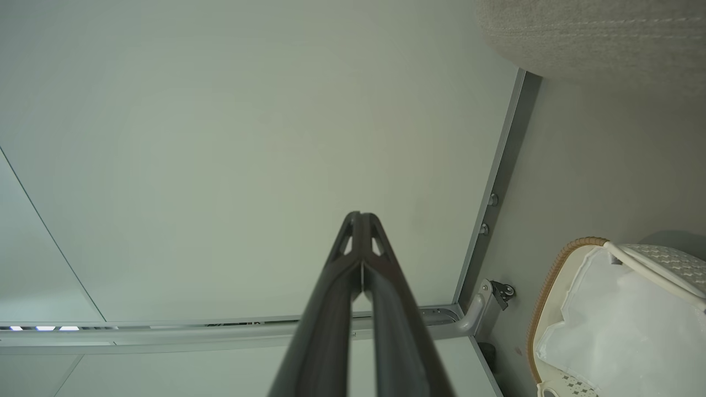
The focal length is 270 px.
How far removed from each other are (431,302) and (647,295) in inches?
24.90

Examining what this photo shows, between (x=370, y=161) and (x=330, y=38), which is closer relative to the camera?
(x=330, y=38)

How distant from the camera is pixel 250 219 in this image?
699mm

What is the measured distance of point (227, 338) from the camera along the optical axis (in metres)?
0.82

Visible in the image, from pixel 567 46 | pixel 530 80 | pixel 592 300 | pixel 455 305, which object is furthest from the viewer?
pixel 455 305

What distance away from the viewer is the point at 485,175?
2.311 feet

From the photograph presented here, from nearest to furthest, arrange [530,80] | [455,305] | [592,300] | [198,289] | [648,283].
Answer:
[648,283], [592,300], [530,80], [198,289], [455,305]

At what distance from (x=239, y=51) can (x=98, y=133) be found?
35.9 centimetres

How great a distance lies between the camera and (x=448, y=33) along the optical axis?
542mm

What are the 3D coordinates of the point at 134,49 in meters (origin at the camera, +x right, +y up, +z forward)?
(-0.416, 0.282, 0.496)

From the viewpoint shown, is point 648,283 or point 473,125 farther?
point 473,125

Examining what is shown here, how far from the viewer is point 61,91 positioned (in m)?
0.51

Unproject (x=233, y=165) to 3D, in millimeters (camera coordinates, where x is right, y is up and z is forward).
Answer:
(-280, 73, 628)

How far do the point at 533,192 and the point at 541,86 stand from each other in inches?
9.89

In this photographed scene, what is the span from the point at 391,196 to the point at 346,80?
1.003ft

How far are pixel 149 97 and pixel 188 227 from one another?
1.055ft

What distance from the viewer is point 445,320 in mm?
887

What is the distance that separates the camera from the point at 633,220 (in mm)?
422

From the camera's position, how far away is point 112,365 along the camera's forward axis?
0.72 metres

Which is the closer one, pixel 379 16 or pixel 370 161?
pixel 379 16

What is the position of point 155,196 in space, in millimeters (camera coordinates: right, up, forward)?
(-475, 1, 640)

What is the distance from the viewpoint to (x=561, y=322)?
0.44 metres

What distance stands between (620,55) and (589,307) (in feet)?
1.39
